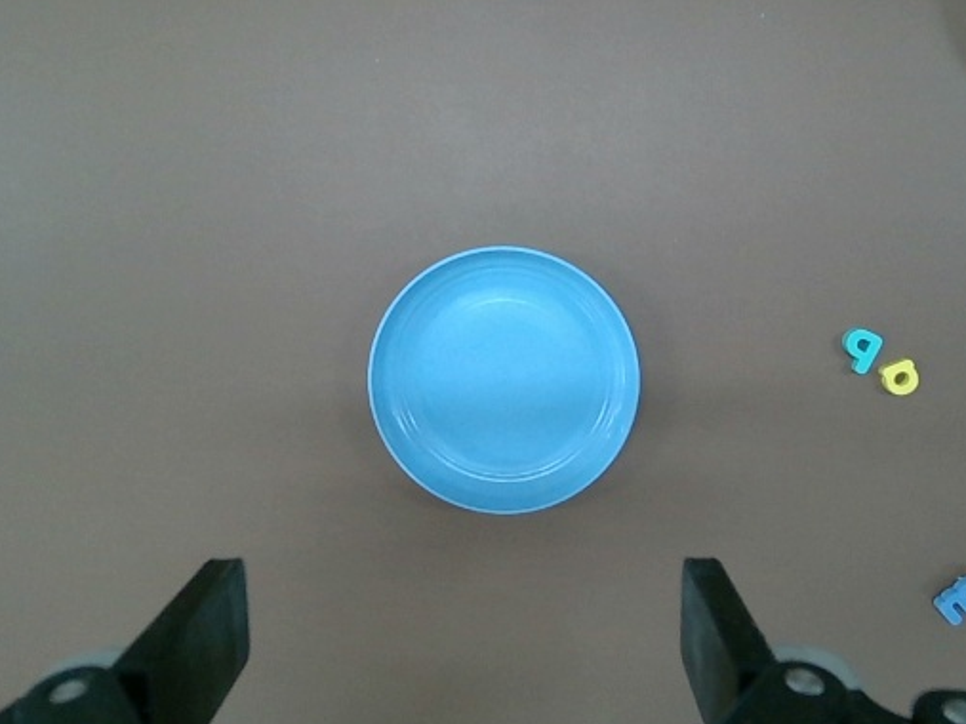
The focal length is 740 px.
- How far to go forward till I'm level with the blue plate at (505, 380) (centimetres)?
- about 39.1 cm
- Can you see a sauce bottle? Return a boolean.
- false
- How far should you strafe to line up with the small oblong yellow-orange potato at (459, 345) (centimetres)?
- I don't see any small oblong yellow-orange potato in this image.
